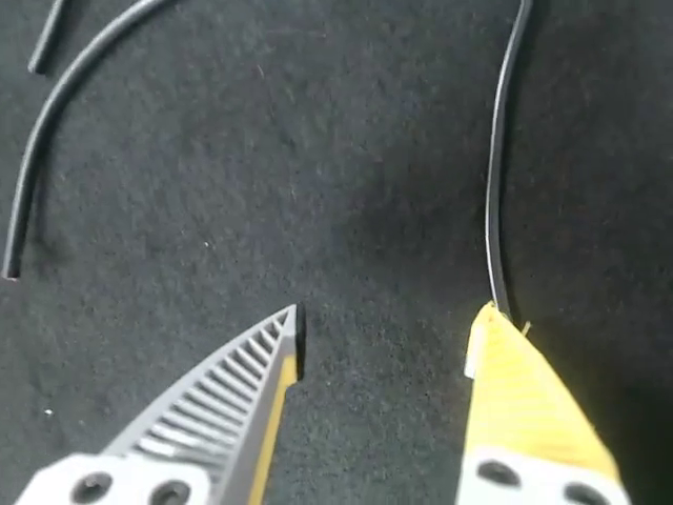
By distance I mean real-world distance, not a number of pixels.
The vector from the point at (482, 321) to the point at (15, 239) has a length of 16.7cm.
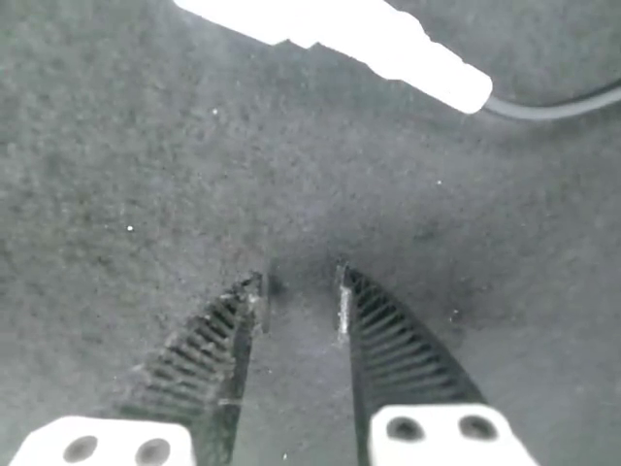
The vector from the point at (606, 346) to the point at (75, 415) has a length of 17.3cm.
